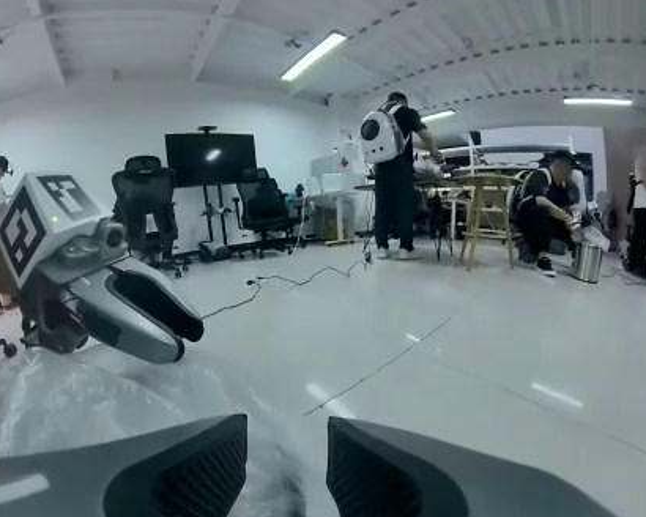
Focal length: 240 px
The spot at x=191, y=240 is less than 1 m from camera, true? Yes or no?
no

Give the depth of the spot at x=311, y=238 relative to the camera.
The camera is 454.3 cm from the spot at x=311, y=238.

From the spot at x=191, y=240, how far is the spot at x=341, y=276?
My estimate is 244.0 cm.

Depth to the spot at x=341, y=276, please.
The depth is 167.9 cm.

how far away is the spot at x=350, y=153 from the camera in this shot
Around 475.7 cm.

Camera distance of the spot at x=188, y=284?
Somewhere near 165.9 cm.

